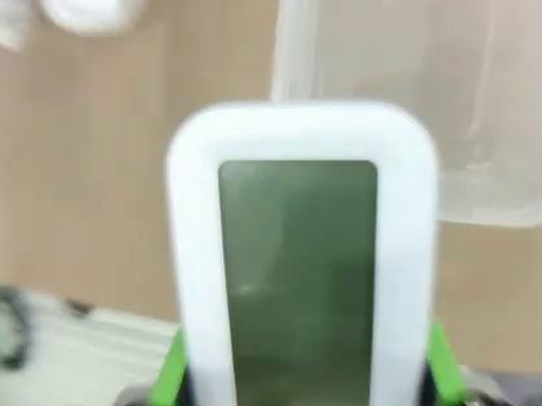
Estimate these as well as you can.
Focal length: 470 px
What's the range from the camera to the spot at pixel (529, 204), in cm? A rough figure will do. Write numbers in words. Answer: Twenty-nine centimetres.
depth check: the spot at pixel (392, 230) vs the spot at pixel (74, 148), which is farther Answer: The spot at pixel (74, 148).
How far is the spot at pixel (501, 268) from me, looking through this camera, in cm? A rough figure will do. Write numbers in words. Answer: Forty centimetres.
